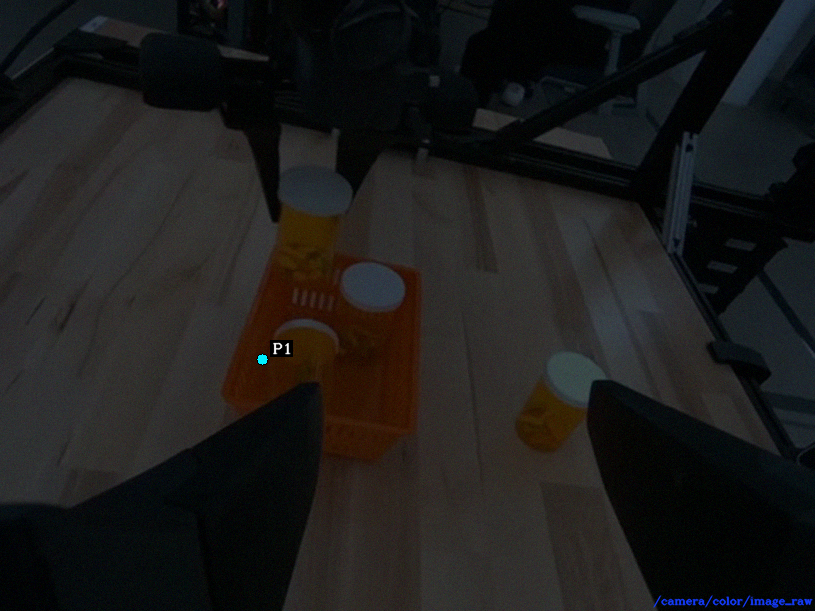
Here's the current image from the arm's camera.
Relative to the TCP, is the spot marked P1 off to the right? no
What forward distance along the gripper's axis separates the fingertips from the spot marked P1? 24.0 centimeters
